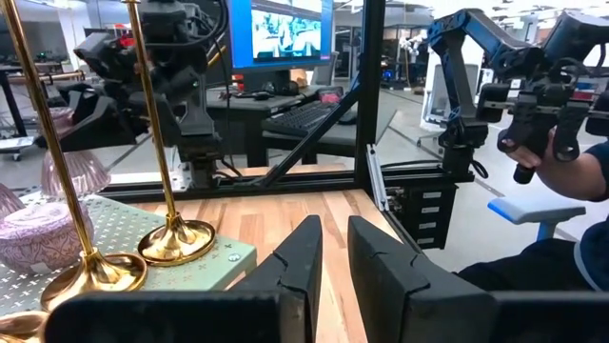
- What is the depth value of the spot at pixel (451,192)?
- The camera is 73.0 centimetres from the spot at pixel (451,192).
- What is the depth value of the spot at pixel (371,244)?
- The camera is 8.1 centimetres from the spot at pixel (371,244).
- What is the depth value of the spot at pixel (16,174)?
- The camera is 288.5 centimetres from the spot at pixel (16,174).
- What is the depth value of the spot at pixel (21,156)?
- The camera is 336.4 centimetres from the spot at pixel (21,156).
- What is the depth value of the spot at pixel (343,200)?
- The camera is 66.6 centimetres from the spot at pixel (343,200).
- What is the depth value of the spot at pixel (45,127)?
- The camera is 18.6 centimetres from the spot at pixel (45,127).
